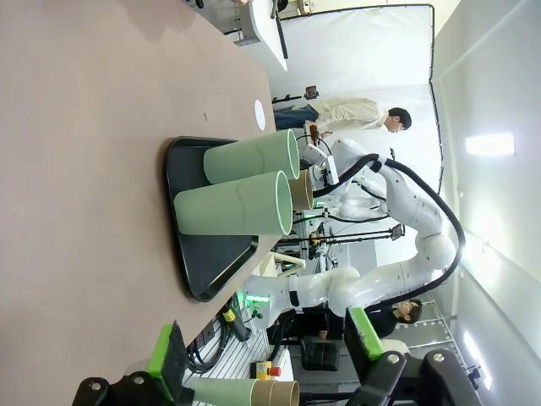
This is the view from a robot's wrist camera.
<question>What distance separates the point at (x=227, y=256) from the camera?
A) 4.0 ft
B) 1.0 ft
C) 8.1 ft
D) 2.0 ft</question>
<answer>D</answer>
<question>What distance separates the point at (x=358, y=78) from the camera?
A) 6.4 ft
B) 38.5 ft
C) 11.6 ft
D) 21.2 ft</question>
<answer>C</answer>
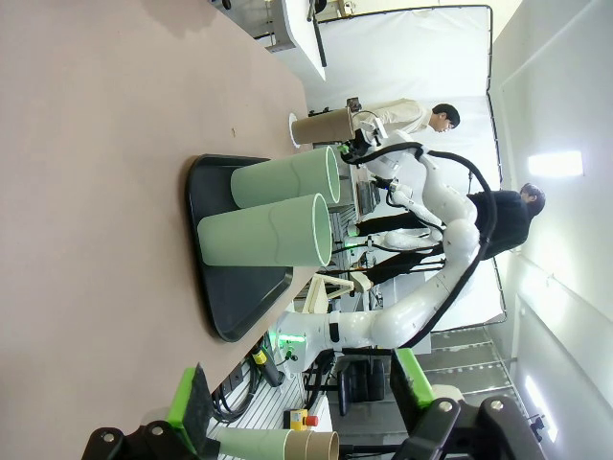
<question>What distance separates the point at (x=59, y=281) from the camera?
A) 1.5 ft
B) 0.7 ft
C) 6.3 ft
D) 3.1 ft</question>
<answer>B</answer>
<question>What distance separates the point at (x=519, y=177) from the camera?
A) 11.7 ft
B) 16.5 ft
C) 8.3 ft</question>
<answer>A</answer>
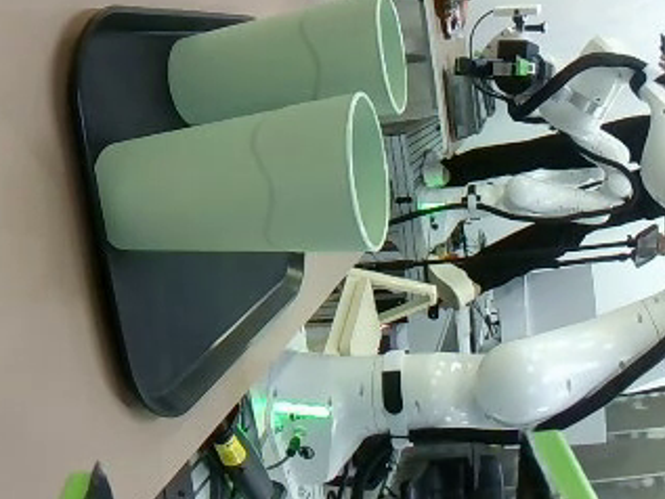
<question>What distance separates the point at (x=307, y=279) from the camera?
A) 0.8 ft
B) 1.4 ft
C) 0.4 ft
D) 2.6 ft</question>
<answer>D</answer>
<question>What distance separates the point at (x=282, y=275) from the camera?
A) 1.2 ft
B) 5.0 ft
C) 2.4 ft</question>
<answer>C</answer>
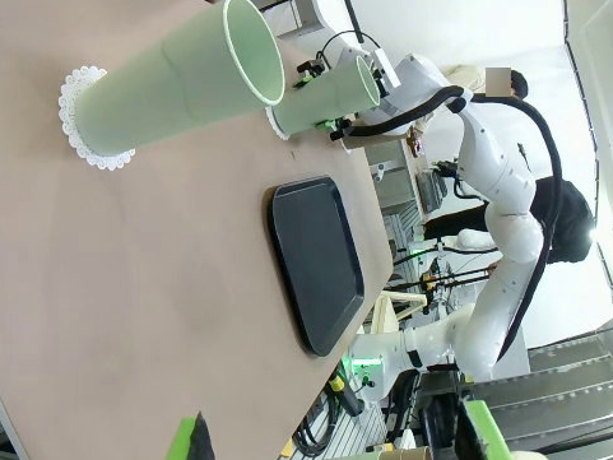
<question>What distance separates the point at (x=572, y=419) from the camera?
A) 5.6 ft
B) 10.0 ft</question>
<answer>B</answer>
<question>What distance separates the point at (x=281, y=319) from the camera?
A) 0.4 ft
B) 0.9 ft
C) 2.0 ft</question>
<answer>C</answer>
